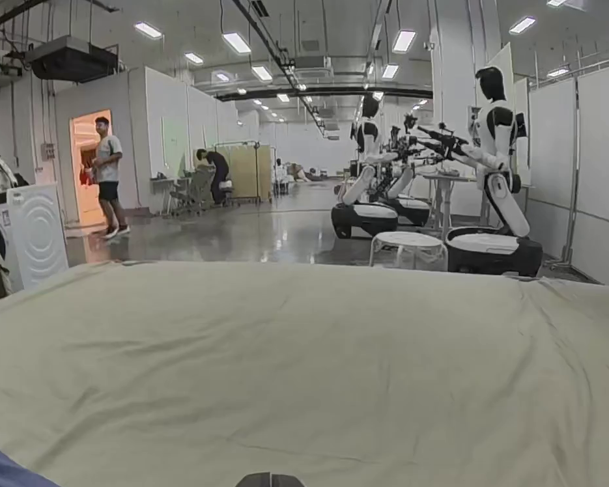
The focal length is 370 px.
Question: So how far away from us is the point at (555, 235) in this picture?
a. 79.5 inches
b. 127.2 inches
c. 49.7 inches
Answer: b

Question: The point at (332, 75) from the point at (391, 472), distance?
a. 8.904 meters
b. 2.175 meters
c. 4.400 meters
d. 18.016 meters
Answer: a

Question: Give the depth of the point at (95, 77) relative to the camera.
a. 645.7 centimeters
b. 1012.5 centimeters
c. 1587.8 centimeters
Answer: a

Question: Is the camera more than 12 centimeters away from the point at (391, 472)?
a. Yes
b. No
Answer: a

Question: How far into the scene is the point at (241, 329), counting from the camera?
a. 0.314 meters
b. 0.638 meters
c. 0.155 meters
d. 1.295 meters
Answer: b

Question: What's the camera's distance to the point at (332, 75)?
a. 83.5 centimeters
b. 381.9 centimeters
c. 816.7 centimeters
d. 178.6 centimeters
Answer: c

